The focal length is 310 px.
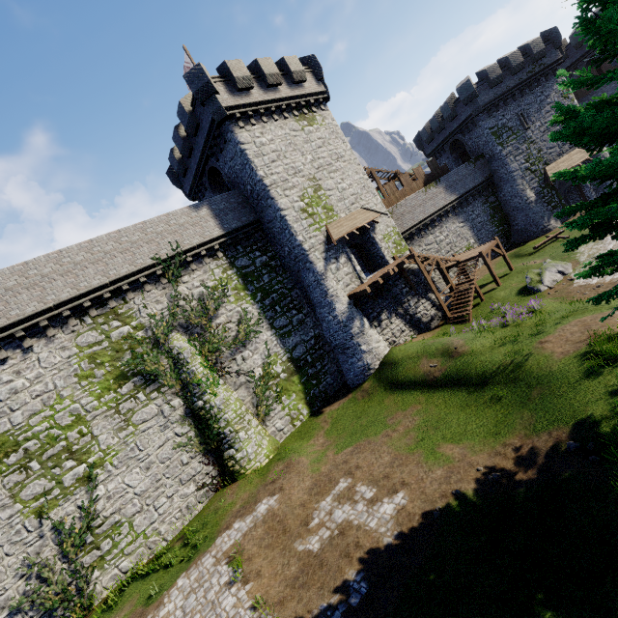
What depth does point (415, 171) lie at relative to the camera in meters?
30.9

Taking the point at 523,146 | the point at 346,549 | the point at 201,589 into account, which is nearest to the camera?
the point at 346,549

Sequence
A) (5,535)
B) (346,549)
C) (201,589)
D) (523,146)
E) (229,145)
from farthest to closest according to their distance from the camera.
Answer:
1. (523,146)
2. (229,145)
3. (5,535)
4. (201,589)
5. (346,549)

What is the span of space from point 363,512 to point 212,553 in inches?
274

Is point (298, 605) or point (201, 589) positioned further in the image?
point (201, 589)

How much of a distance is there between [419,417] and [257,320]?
11.6 meters

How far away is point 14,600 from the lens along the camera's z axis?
13.1 metres

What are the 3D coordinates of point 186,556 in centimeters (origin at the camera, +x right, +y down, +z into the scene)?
(-558, 1132, 1412)

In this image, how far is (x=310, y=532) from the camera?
12.1 meters

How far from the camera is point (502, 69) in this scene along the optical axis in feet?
99.2

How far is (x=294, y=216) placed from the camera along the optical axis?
68.9 feet

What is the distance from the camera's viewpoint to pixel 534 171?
103 ft

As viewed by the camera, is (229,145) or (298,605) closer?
(298,605)

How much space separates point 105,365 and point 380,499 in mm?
14963

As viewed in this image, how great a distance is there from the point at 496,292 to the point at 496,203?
14990 millimetres

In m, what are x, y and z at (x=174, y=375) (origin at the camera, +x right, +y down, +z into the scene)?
(-7.73, 3.80, 17.73)

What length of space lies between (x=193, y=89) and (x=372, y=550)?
2494cm

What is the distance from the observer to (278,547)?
39.7ft

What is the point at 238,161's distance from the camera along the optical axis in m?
20.9

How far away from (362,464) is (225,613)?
7169 mm

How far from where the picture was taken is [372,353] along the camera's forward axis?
2108 centimetres

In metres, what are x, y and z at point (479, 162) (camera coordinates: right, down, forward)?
(17.99, -15.45, 32.62)

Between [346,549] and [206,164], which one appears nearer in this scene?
[346,549]
